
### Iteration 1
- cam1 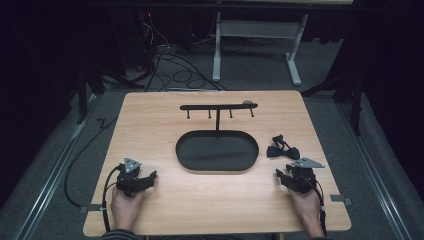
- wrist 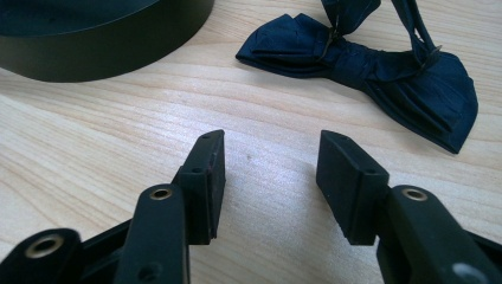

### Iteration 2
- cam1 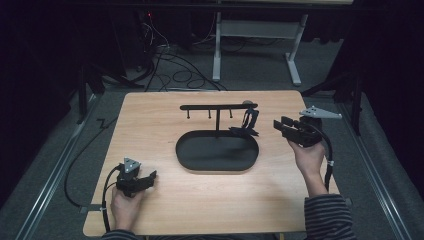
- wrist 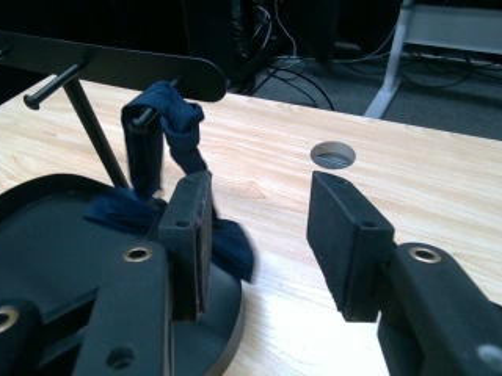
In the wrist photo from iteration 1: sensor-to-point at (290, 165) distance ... 0.114 m
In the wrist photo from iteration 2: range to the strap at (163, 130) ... 0.163 m
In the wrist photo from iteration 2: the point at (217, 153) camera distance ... 0.409 m
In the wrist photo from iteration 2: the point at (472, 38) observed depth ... 1.307 m
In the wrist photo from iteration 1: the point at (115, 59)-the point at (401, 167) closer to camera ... The point at (401, 167)
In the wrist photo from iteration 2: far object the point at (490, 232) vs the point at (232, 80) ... The point at (232, 80)
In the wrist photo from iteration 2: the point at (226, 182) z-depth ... 0.374 m
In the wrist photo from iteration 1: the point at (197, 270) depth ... 0.094 m
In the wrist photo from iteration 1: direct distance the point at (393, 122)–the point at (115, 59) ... 0.144 m
